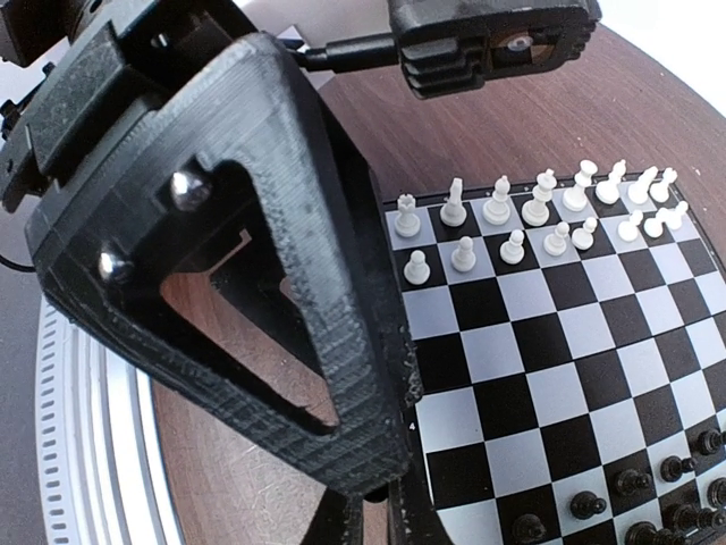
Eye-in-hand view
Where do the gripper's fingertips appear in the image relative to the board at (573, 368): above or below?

Below.

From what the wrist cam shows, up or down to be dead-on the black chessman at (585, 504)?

Down.

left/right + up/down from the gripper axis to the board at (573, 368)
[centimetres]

11.5 cm to the right; 4.3 cm down.

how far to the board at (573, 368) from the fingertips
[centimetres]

15.5 cm.

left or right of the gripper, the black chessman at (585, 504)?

Right.

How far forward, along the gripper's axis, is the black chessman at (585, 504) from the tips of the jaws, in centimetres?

2.7 cm.

